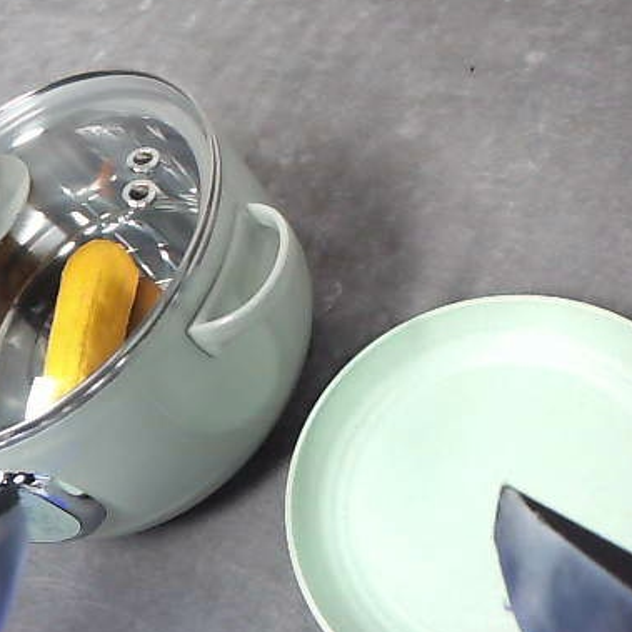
Looking at the image, how far left or right of the fingertips is the corn at [90, 312]? Just about 9.5 cm to the left.
How far is the corn at [90, 312] from me, looking through this camera? The corn at [90, 312] sits about 41.9 cm away.
